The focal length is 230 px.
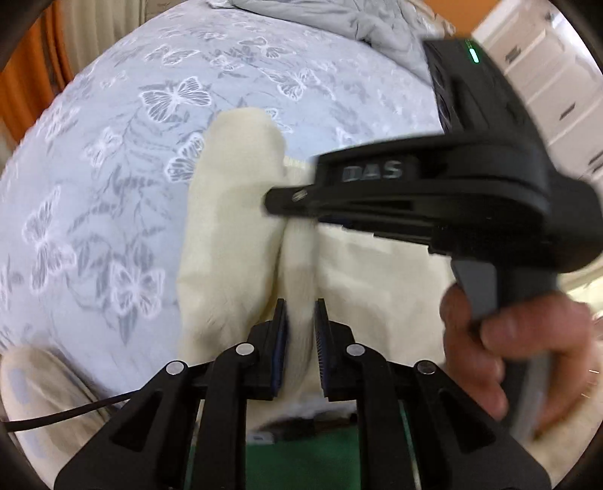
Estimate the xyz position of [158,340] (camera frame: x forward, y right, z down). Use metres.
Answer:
(0.186, -0.141, 0.095)

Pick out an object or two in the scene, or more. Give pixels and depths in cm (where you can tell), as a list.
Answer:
- rumpled gray blanket [377,29]
- cream sweater [234,210]
- small green light [474,56]
- pale blue sheet [112,169]: 21.7 cm

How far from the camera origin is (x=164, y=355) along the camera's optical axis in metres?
0.183

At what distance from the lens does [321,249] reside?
10.63 inches

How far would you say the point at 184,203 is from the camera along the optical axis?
24.2 centimetres

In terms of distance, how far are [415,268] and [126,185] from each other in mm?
414

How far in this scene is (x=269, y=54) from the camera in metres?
0.426

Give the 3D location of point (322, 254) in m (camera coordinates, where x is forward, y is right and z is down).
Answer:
(0.269, 0.025, 0.010)

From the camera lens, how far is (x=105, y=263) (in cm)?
18.6

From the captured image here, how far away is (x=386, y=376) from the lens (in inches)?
2.46

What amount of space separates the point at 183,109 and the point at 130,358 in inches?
13.69

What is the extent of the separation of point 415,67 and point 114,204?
1.229m

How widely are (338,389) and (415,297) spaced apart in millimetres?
289

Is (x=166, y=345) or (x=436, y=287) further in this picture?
(x=436, y=287)

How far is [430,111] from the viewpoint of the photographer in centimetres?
62.7

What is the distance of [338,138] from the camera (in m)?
0.371

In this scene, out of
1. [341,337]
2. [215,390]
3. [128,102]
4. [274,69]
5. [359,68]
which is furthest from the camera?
[359,68]

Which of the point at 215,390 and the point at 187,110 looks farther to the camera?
the point at 187,110
